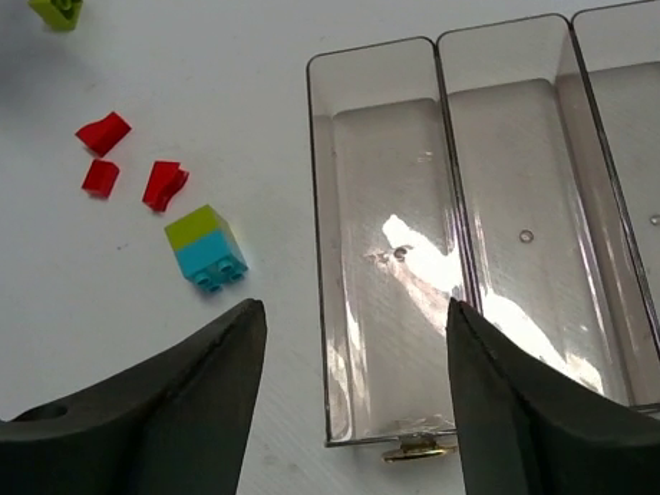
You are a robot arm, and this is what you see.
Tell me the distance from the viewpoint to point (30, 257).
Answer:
approximately 16.3 inches
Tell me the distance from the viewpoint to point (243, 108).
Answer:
approximately 16.5 inches
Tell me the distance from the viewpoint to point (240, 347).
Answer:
approximately 5.0 inches
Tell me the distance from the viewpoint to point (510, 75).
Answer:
approximately 14.5 inches
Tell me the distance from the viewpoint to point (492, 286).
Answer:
approximately 13.1 inches
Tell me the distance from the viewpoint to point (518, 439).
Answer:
approximately 2.8 inches
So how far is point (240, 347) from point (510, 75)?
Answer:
approximately 12.3 inches
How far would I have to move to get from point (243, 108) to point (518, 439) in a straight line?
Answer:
approximately 15.0 inches
